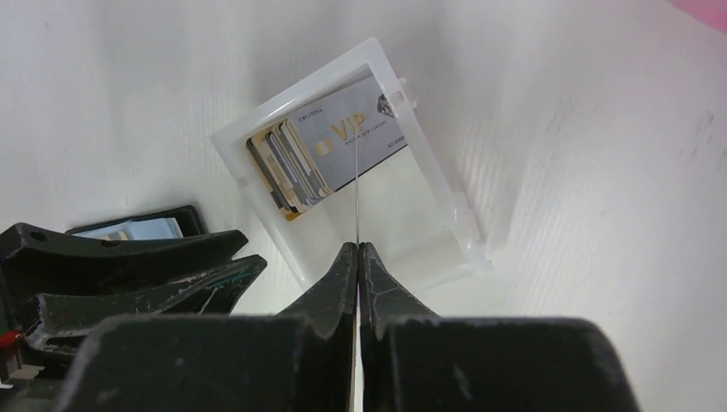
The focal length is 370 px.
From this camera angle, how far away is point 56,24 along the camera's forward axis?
1.017 ft

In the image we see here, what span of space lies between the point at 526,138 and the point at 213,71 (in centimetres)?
25.2

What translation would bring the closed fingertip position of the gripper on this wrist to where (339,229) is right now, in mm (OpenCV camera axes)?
(-17, 3, 177)

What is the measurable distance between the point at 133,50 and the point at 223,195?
0.139 meters

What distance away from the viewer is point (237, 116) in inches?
12.15

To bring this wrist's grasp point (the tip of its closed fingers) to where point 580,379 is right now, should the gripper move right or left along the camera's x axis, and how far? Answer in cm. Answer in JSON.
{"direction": "right", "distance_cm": 2.0}

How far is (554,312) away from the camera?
0.316 metres

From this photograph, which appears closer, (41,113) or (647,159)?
(647,159)

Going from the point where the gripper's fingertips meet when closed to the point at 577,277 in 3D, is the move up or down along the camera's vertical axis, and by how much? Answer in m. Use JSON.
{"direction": "down", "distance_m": 0.041}

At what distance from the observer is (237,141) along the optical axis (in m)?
0.235

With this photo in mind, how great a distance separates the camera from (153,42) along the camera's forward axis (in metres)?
0.301

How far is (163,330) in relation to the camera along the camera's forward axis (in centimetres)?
3.4

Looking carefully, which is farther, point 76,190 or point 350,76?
point 76,190

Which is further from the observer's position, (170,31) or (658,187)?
(170,31)

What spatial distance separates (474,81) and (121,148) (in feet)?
1.029

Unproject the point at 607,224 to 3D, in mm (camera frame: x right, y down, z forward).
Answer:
(190, 13, 285)

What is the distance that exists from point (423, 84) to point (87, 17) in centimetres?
28.2

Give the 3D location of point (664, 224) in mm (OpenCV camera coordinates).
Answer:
(229, 13, 277)

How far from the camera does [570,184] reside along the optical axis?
27.9 centimetres

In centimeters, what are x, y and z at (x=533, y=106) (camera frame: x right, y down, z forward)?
(12.4, -7.3, 26.6)

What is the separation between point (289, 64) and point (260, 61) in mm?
24

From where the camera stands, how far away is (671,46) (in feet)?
0.788

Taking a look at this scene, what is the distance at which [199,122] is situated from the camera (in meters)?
0.316

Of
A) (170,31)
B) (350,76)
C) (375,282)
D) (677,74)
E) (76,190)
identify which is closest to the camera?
(375,282)

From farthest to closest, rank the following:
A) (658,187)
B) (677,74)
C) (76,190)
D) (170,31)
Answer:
(76,190) > (170,31) > (658,187) > (677,74)

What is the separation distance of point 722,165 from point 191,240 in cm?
36.4

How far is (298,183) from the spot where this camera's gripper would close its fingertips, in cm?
10.9
